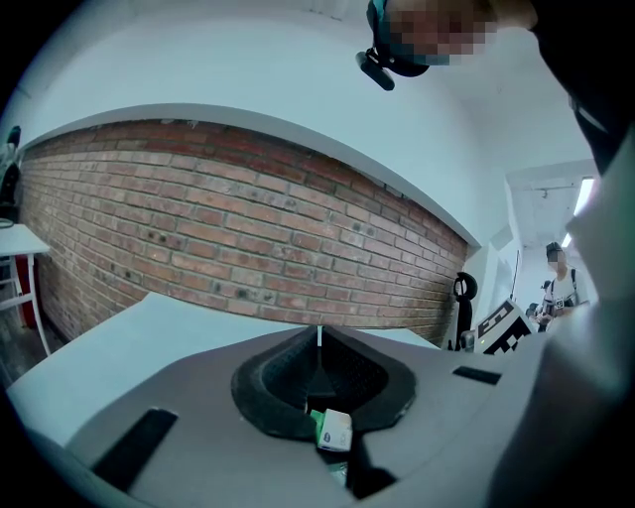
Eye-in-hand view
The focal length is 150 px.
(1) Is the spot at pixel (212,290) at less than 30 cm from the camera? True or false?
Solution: false
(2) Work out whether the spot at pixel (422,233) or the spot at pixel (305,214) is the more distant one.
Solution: spot at pixel (422,233)
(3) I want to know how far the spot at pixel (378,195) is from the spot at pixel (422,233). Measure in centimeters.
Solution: 35.8
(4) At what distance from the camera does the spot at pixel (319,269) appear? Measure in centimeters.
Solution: 56.6
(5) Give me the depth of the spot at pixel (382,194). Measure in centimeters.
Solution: 63.6
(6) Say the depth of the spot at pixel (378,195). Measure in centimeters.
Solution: 62.9
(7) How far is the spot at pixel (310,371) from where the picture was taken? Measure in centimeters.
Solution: 8.6
